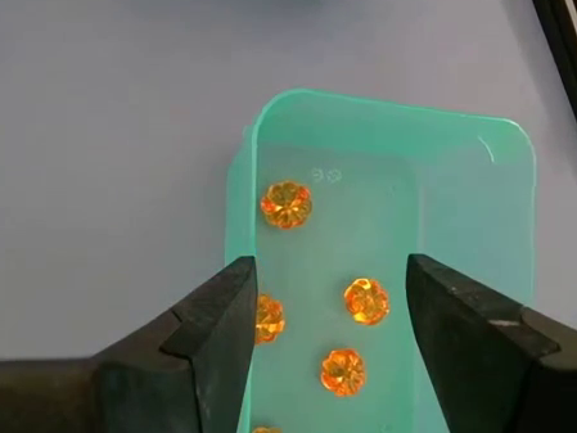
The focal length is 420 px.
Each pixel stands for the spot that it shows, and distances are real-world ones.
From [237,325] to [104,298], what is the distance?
0.115 meters

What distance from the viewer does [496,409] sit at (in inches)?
2.66

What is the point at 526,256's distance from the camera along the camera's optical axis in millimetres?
178

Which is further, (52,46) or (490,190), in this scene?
(490,190)

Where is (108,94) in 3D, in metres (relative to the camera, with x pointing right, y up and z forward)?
(-0.076, 0.052, 0.176)

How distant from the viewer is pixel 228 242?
18.7cm

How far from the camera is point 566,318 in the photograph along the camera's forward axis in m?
0.270

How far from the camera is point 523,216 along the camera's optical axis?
0.177 m

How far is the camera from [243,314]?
0.086 m

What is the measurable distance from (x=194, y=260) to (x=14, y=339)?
0.246ft

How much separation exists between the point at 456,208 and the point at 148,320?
15.7 cm

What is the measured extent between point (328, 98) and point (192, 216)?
8.3cm

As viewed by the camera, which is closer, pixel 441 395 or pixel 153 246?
pixel 441 395

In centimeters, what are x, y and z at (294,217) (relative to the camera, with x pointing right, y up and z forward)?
(0.3, -0.1, 19.6)

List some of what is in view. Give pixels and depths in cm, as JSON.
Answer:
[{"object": "teal bin", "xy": [467, 174], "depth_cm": 20.3}]

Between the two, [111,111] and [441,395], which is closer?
[441,395]

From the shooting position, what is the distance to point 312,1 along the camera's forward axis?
209 mm

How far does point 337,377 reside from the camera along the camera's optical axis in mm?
205
